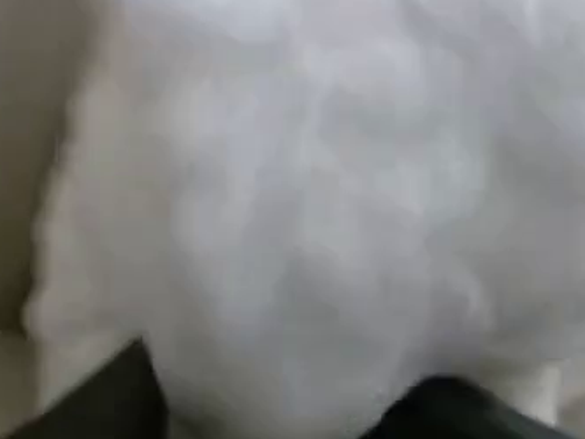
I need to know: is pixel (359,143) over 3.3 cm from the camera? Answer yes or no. yes
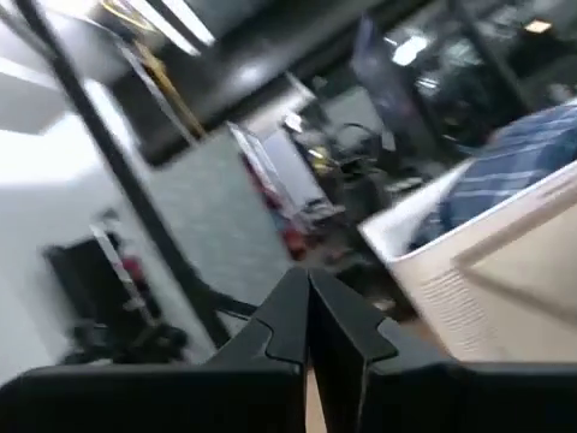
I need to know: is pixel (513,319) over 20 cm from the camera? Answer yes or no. yes
